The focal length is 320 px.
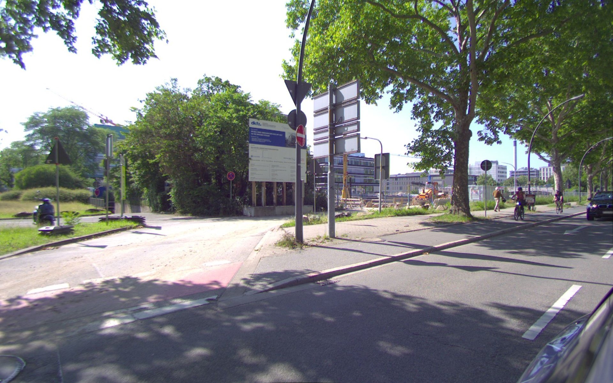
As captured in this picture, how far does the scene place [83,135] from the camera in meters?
76.1

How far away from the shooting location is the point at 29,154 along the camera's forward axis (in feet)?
254

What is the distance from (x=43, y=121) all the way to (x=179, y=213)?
3028 inches

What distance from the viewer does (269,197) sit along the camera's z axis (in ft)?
84.4

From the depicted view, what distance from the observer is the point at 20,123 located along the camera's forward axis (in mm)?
72068

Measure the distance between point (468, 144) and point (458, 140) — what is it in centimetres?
49

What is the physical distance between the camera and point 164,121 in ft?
72.3

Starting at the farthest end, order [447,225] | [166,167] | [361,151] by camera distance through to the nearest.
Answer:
[166,167] > [447,225] > [361,151]

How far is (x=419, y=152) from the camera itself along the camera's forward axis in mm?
16563

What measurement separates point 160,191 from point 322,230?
24.7m

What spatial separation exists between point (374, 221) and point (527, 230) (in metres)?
6.22

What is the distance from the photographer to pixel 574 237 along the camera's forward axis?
1090 centimetres

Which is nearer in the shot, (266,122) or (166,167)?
(266,122)

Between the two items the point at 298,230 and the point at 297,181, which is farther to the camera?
the point at 297,181

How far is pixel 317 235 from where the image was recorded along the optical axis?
409 inches

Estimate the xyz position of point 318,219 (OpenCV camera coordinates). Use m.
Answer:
(0.72, 1.34, 13.94)

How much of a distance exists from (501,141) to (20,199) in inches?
2173

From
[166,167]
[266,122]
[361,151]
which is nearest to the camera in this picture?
[361,151]

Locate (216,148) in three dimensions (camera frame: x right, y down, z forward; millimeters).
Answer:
(-6852, -2984, 25305)

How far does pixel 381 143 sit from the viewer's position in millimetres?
18466

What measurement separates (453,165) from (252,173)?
12702 mm

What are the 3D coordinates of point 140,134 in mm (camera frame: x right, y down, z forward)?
(-12136, -3855, 23783)

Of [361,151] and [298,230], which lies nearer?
[361,151]
